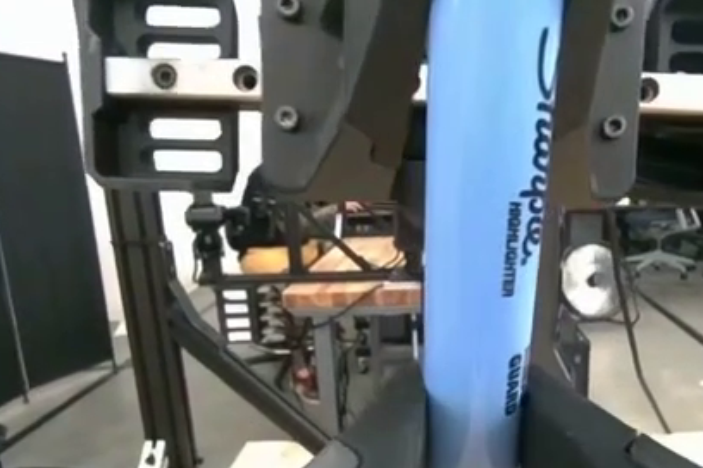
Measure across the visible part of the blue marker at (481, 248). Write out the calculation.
Actual span ≈ 1.6 cm
Endpoints: (425, 244), (538, 254)
Span in pixels = √((538 - 425)² + (254 - 244)²) = 113 px
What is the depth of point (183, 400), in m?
0.527
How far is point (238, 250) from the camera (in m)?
1.826
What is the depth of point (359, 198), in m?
0.124
